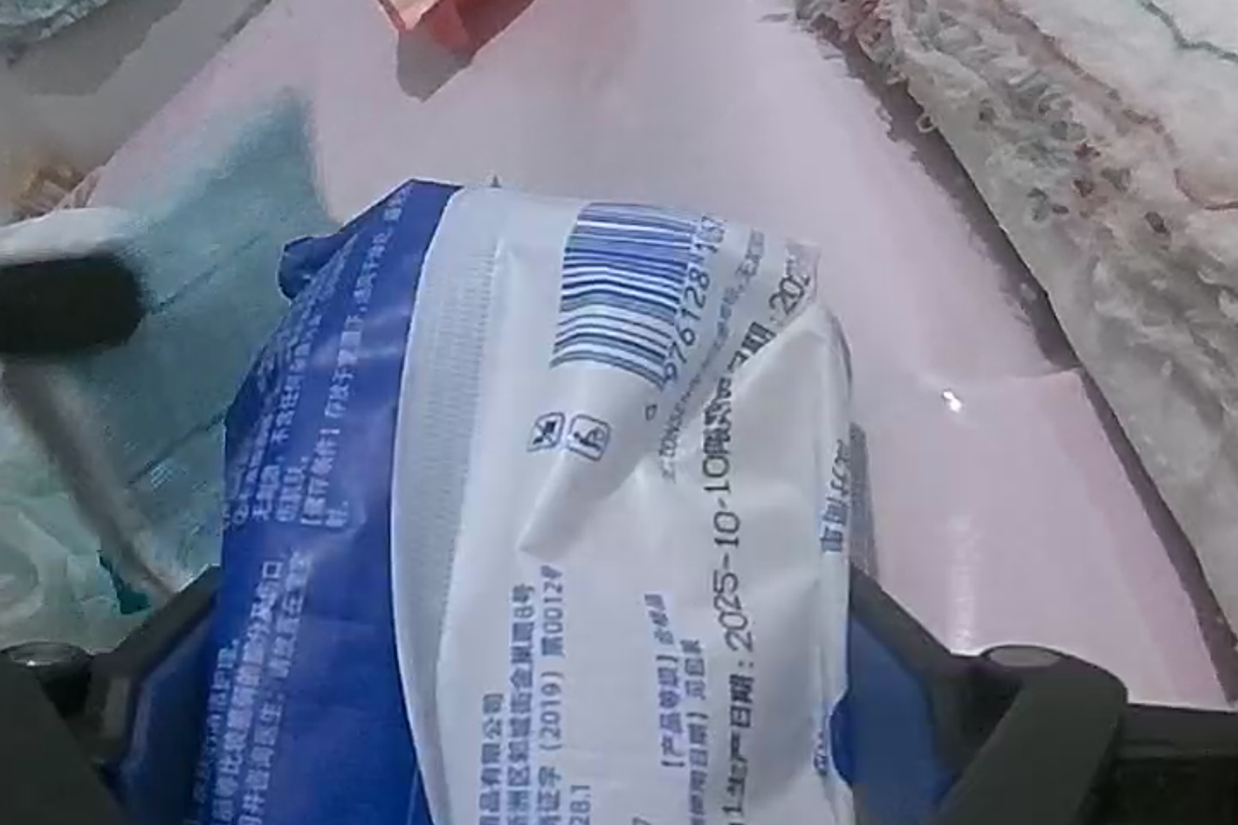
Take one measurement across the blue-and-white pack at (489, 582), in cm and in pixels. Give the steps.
Actual size ≈ 5.9 cm
Opposite edges: (220, 583), (847, 581)
Apparent size = √((847 − 220)² + (583 − 581)²) = 627 px
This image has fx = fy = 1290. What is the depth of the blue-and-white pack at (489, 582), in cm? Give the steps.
Depth = focal length × actual size ÷ apparent size = 1290 × 5.9 ÷ 627 = 12.1 cm
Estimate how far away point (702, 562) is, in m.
0.116
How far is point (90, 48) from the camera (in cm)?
199.5
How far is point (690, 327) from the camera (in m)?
0.128
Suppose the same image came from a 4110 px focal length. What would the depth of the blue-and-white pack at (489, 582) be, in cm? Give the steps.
Depth = focal length × actual size ÷ apparent size = 4110 × 5.9 ÷ 627 = 38.7 cm
